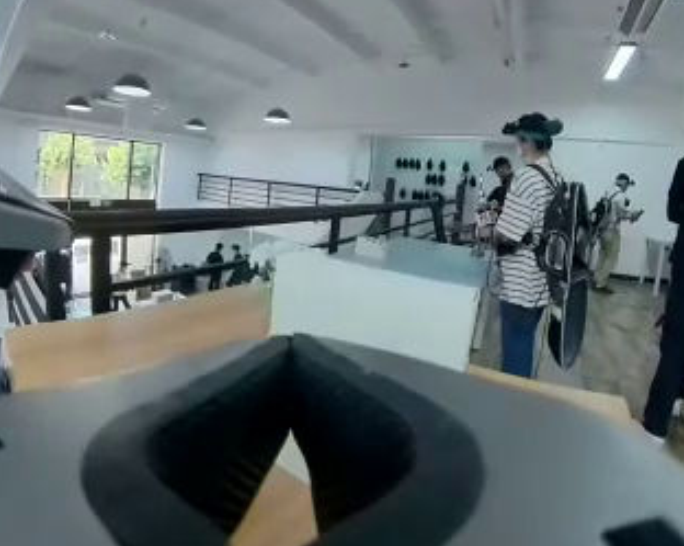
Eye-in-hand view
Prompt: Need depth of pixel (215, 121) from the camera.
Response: 6.21m

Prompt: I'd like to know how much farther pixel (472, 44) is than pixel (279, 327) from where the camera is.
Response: 4.05m

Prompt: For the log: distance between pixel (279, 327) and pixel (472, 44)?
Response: 5.98m

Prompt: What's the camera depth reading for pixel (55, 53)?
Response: 3.89m

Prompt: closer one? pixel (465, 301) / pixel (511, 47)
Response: pixel (465, 301)

